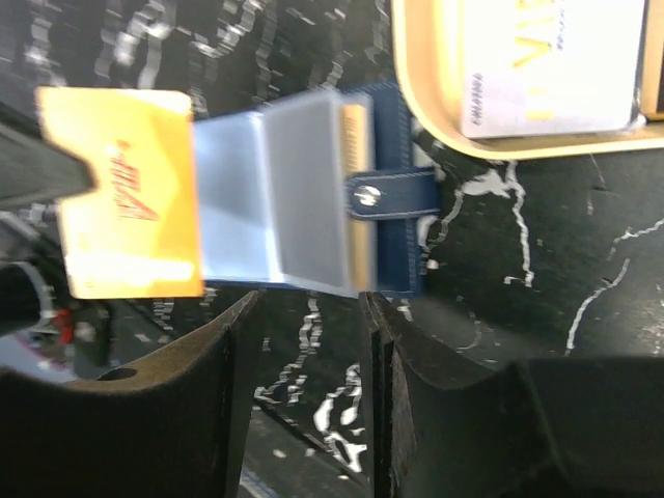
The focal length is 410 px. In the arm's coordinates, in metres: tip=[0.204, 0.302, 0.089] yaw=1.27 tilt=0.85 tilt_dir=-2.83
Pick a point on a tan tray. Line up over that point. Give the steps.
Tan tray: pixel (427, 31)
Where the gripper would land: (369, 270)
Offset right in the image ≈ 0.023 m
Offset up in the image ≈ 0.098 m
Image right, in the arm's axes = (cos(yaw), sin(yaw)) = (cos(1.27), sin(1.27)) = (0.296, 0.955)
Image up, in the arm's axes = (-sin(yaw), cos(yaw)) = (-0.955, 0.296)
Move = offset right * image right + offset up * image up = 0.023 * (0.296, 0.955) + 0.098 * (-0.955, 0.296) = (-0.087, 0.051) m
Goal = tip + move = (0.204, 0.302) + (-0.087, 0.051) = (0.117, 0.353) m
Distance to move = sqrt((-0.087)^2 + 0.051^2) = 0.101 m
Lined up before moving (within 0.02 m)? 0.101 >= 0.02, so no
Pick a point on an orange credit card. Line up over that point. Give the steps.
Orange credit card: pixel (130, 230)
Where the gripper would land: (369, 270)
Offset right in the image ≈ -0.076 m
Offset up in the image ≈ 0.020 m
Image right, in the arm's axes = (cos(yaw), sin(yaw)) = (cos(1.27), sin(1.27)) = (0.296, 0.955)
Image up, in the arm's axes = (-sin(yaw), cos(yaw)) = (-0.955, 0.296)
Move = offset right * image right + offset up * image up = -0.076 * (0.296, 0.955) + 0.020 * (-0.955, 0.296) = (-0.042, -0.067) m
Goal = tip + move = (0.204, 0.302) + (-0.042, -0.067) = (0.162, 0.235) m
Distance to move = sqrt((-0.042)^2 + (-0.067)^2) = 0.079 m
Lined up before moving (within 0.02 m)? 0.079 >= 0.02, so no
